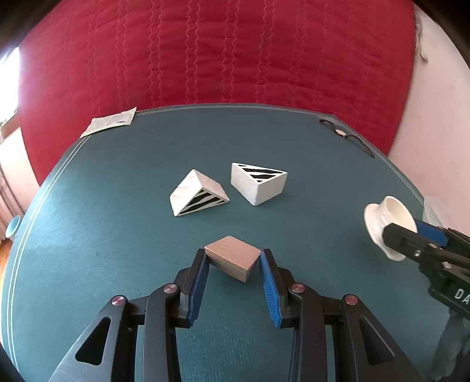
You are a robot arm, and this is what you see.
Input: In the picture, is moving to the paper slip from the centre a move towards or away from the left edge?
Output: towards
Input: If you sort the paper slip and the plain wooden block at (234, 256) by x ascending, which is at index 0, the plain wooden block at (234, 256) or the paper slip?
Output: the paper slip
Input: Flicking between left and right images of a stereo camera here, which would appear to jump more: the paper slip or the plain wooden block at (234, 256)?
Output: the plain wooden block
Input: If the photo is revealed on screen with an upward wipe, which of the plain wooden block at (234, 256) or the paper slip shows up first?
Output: the plain wooden block
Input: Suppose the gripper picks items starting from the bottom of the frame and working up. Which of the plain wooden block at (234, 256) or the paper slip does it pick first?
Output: the plain wooden block
